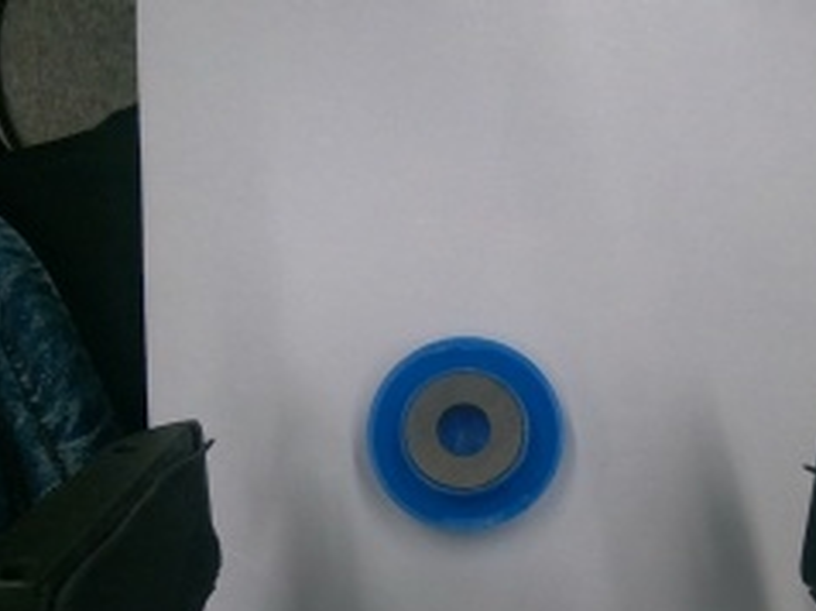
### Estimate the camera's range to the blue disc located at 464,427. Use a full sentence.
In this image, the depth of the blue disc located at 464,427 is roughly 110 mm.

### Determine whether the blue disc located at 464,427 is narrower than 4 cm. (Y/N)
Y

